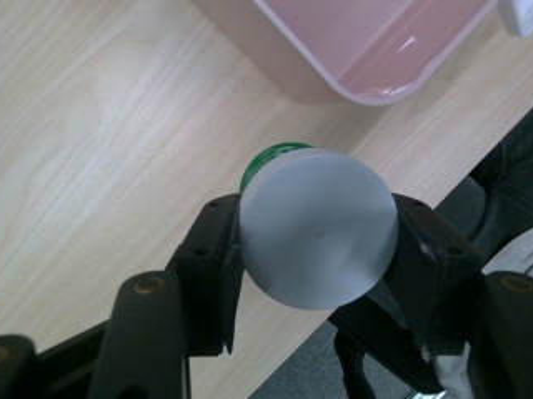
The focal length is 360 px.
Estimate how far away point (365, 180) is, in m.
0.088
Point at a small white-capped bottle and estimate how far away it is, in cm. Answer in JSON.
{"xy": [317, 225], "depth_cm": 8.9}
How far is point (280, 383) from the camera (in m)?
1.140
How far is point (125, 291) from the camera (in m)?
0.066
